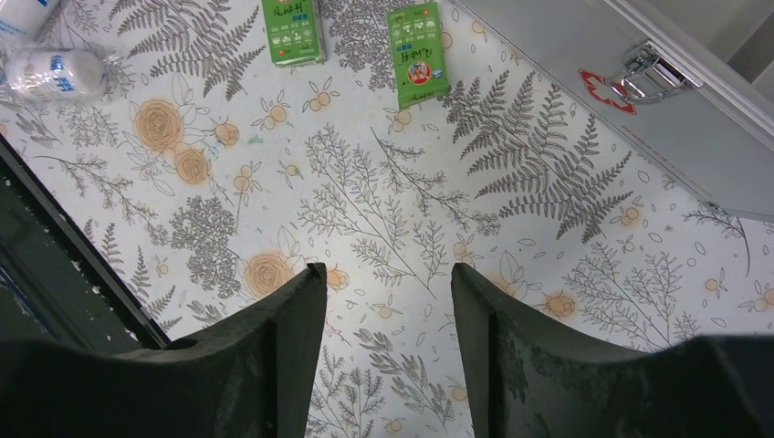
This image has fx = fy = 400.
Q: Does the latch lie left or right of the jaws? Use a full sentence.
A: Relative to my fingers, the latch is on my right.
Q: Along the approach axis, how far is the latch ahead of the jaws (cm)? Use a full sentence.
A: In the gripper's forward direction, the gap from the tips to the latch measures 7.4 centimetres.
